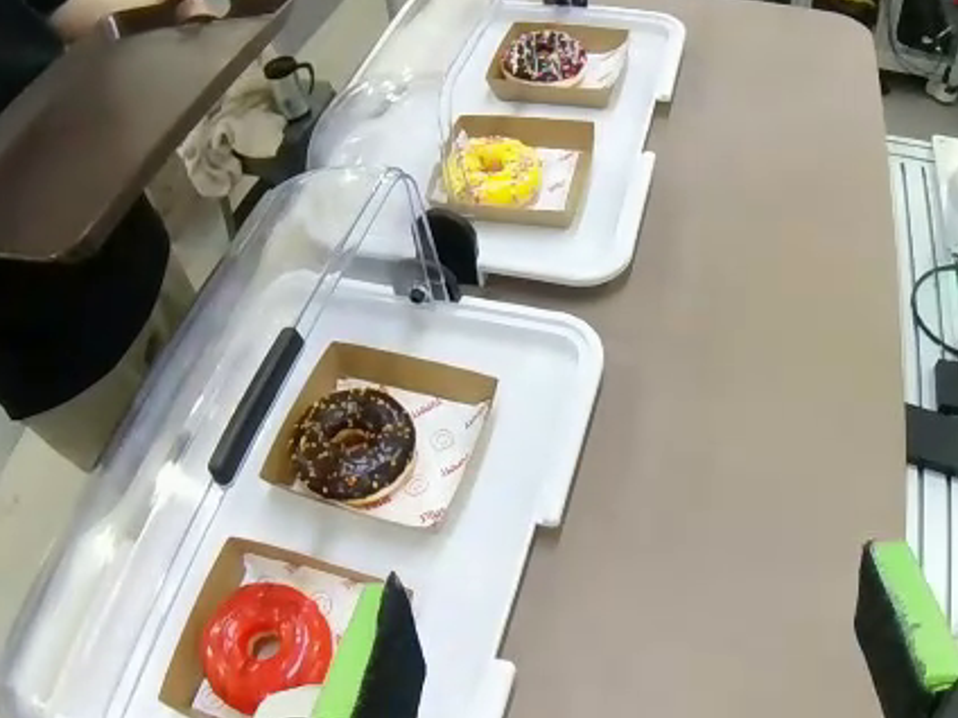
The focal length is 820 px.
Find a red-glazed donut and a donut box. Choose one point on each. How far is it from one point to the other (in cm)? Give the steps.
Red-glazed donut: pixel (265, 613), depth ≈ 49.0 cm
Donut box: pixel (446, 398), depth ≈ 62.4 cm
Offset in the image plane ≈ 16.8 cm
Depth offset = 62.4 − 49.0 = 13.4 cm
Total distance = √(offset in the image plane² + depth offset²) = √(16.8² + 13.4²) = 21.5 cm
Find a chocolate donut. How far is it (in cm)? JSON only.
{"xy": [351, 448], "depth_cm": 57.2}
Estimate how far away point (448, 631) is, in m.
0.51
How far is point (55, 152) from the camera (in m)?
0.62
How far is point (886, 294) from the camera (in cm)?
68.7
